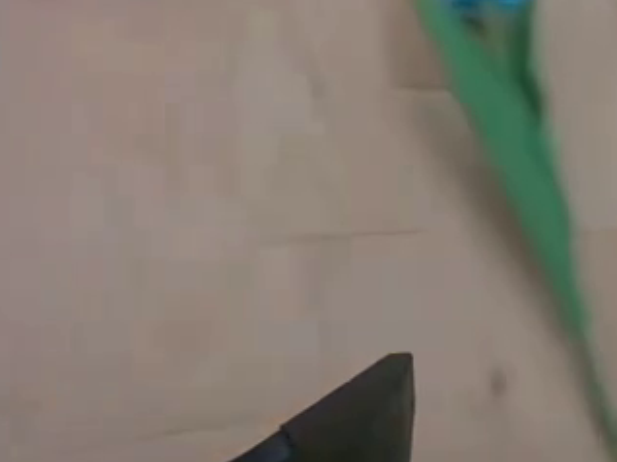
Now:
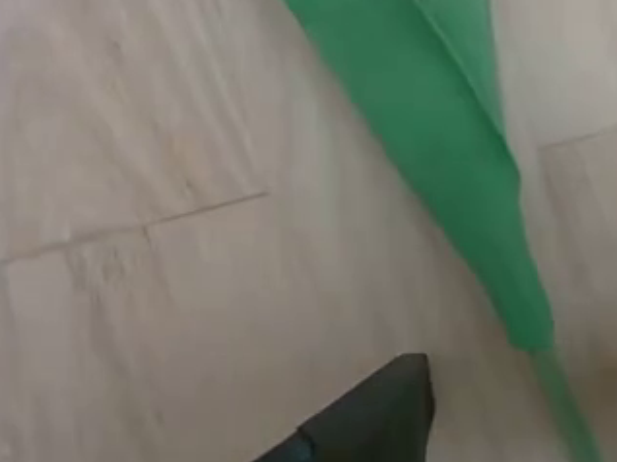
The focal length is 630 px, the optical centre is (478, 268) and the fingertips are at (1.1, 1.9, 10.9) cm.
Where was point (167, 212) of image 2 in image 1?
[363, 231]
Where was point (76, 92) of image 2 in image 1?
[320, 156]
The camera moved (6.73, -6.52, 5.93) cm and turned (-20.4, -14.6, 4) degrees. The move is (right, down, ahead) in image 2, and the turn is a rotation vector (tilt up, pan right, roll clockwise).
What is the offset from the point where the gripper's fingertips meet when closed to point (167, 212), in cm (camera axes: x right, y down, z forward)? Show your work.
In image 1: (363, 231)
Lens distortion: small
Without the rotation = (363, 231) rotated by (20.4, 14.6, -4) degrees = (513, -5)
Parallax in x = 513 − 167 = 346 px
Pixels from centre = 513 − 478 = 35 px
Depth = (focal length × move right − pixels from centre × move ahead) ÷ parallax = (630 × 6.73 − 35 × 5.93) ÷ 346 = (4239.9 − 207.55) ÷ 346 = 4032.35 ÷ 346 = 11.7 cm
Right of the camera = (x − centre x) × depth ÷ focal length = (167 − 478) × 11.7 ÷ 630 = -5.8 cm
Down from the camera = (y − centre y) × depth ÷ focal length = (212 − 268) × 11.7 ÷ 630 = -1.0 cm
Offset = (right, down, depth) − fingertips = (-5.8, -1.0, 11.7) − (1.1, 1.9, 10.9) = (-6.9, -2.9, 0.8) cm
Between the fingers? no
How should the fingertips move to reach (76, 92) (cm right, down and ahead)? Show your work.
In image 1: (320, 156)
Lens distortion: small
Without the rotation = (320, 156) rotated by (20.4, 14.6, -4) degrees = (459, -87)
Parallax in x = 459 − 76 = 383 px
Pixels from centre = 459 − 478 = -19 px
Depth = (focal length × move right − pixels from centre × move ahead) ÷ parallax = (630 × 6.73 − (-19) × 5.93) ÷ 383 = (4239.9 − (-112.67)) ÷ 383 = 4352.57 ÷ 383 = 11.4 cm
Right of the camera = (x − centre x) × depth ÷ focal length = (76 − 478) × 11.4 ÷ 630 = -7.3 cm
Down from the camera = (y − centre y) × depth ÷ focal length = (92 − 268) × 11.4 ÷ 630 = -3.2 cm
Offset = (right, down, depth) − fingertips = (-7.3, -3.2, 11.4) − (1.1, 1.9, 10.9) = (-8.4, -5.1, 0.5) cm
Between the fingers? no
